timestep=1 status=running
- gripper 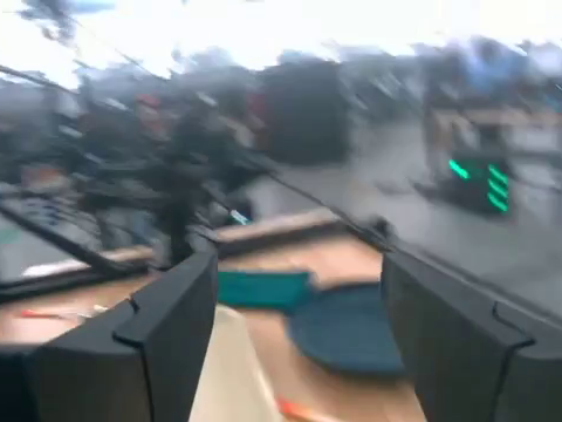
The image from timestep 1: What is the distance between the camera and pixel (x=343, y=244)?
about 78.1 centimetres

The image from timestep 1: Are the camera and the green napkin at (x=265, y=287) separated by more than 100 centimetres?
no

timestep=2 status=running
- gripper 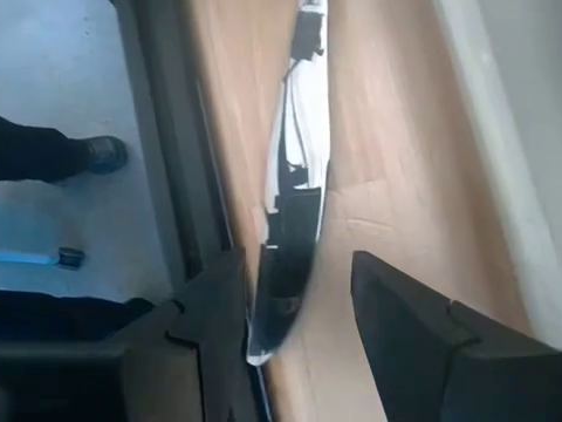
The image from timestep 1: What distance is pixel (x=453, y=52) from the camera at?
about 276.7 centimetres

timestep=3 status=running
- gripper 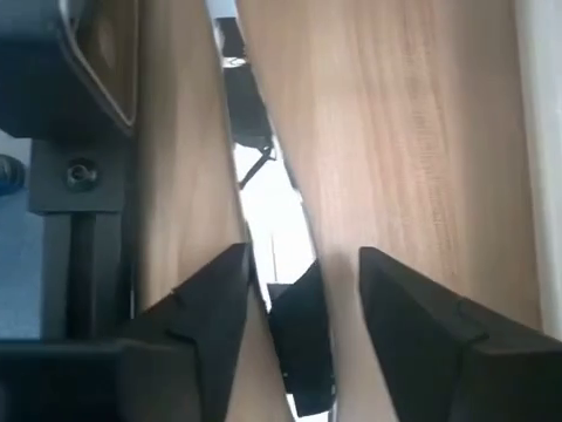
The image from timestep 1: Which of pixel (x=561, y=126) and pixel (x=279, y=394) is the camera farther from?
pixel (x=561, y=126)

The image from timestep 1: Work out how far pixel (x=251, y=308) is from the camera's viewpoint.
about 56.7 centimetres

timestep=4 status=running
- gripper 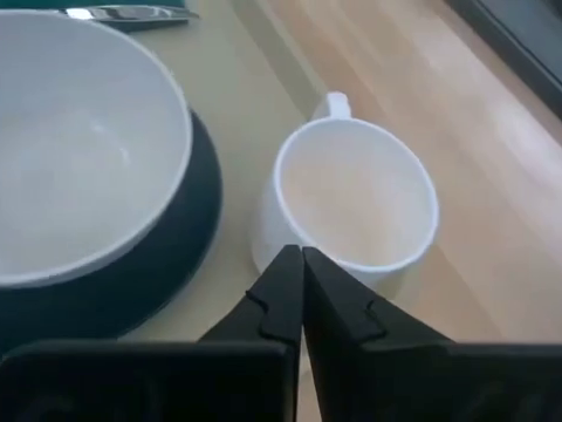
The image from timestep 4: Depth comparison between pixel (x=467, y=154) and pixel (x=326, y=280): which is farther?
pixel (x=467, y=154)

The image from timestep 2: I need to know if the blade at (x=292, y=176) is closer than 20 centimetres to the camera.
yes

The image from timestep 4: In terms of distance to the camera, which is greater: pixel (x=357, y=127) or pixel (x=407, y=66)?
pixel (x=407, y=66)

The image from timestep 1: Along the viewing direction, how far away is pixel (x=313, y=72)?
about 274.1 centimetres

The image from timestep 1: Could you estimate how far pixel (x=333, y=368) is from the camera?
about 41.7 centimetres

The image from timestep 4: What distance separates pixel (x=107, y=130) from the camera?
about 25.7 centimetres

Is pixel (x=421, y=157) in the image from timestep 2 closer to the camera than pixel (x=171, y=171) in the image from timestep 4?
yes

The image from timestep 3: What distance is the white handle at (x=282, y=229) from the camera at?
about 11.3 centimetres

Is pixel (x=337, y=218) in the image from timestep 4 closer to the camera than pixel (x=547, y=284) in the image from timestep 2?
no

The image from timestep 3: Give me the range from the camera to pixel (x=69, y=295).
about 9.3 centimetres

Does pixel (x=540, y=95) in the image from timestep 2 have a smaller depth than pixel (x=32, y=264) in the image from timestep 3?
no

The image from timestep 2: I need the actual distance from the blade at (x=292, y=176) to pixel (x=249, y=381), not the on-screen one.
about 6.8 centimetres

